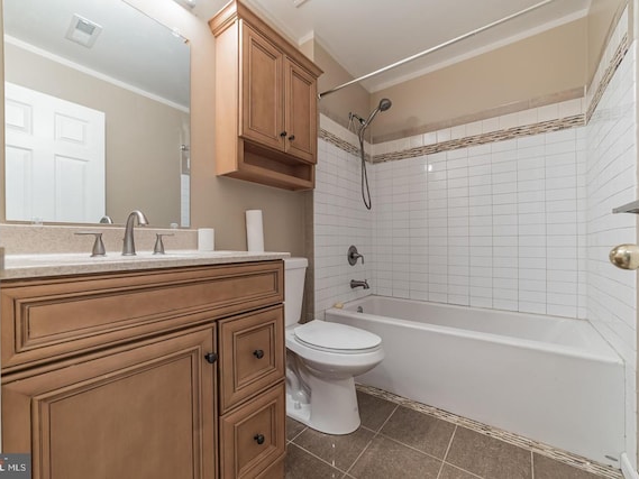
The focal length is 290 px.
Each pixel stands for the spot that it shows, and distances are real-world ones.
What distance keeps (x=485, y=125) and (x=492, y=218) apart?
710mm

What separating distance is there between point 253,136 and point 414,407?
1784 mm

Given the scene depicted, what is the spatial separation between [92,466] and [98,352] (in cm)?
26

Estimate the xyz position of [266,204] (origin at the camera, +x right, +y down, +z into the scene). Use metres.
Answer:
(-0.35, -0.23, 1.88)

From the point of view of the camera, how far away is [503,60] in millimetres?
2151

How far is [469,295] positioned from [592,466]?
1.14m

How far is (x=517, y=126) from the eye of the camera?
83.2 inches

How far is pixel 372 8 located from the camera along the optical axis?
1.83 m

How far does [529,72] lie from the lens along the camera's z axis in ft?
6.76

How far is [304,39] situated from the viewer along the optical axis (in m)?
2.08

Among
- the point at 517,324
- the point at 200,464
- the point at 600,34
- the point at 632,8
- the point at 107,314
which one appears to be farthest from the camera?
the point at 517,324

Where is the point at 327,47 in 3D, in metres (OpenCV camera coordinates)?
(0.05, -1.45, 2.18)

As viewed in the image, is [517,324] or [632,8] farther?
[517,324]

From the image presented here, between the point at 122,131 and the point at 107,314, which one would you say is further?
the point at 122,131

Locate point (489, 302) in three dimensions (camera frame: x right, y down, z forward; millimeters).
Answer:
(1270, 473, 2204)

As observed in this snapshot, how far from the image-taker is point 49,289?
0.59 m

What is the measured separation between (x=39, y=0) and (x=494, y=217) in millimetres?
2692

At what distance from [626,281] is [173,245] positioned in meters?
1.98

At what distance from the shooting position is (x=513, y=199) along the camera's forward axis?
2118mm

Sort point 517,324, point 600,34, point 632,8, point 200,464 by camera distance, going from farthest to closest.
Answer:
1. point 517,324
2. point 600,34
3. point 632,8
4. point 200,464

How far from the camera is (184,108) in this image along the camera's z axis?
4.69ft

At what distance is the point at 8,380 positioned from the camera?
54cm

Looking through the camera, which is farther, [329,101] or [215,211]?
[329,101]
